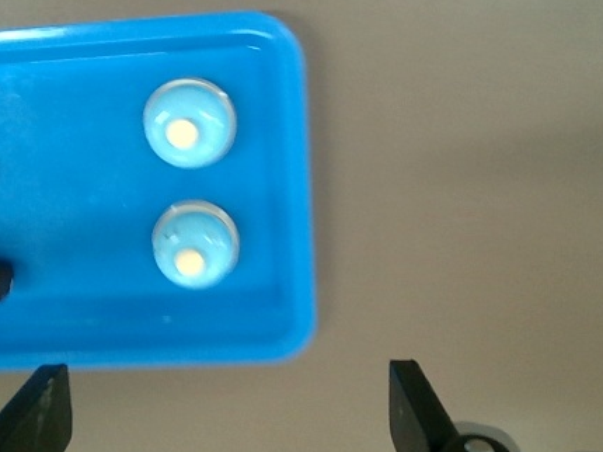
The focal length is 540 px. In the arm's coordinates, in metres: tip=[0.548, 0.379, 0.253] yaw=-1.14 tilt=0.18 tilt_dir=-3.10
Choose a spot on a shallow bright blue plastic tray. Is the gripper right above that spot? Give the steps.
Shallow bright blue plastic tray: pixel (299, 187)
Going straight down, the gripper lands at: (270, 160)
Error right in the image: about 0.021 m
Error up in the image: about -0.012 m
Image right, in the arm's axes = (cos(yaw), sin(yaw)) = (cos(-1.14), sin(-1.14)) = (0.418, -0.909)
Image up, in the arm's axes = (-sin(yaw), cos(yaw)) = (0.909, 0.418)
Move = error right * image right + error up * image up = 0.021 * (0.418, -0.909) + (-0.012) * (0.909, 0.418) = (-0.002, -0.024) m
New position = tip + move = (0.548, 0.379) + (-0.002, -0.024) = (0.546, 0.355) m
Length of the move = sqrt((-0.002)^2 + (-0.024)^2) = 0.024 m
Lined up (within 0.02 m)? 0.024 >= 0.02, so no
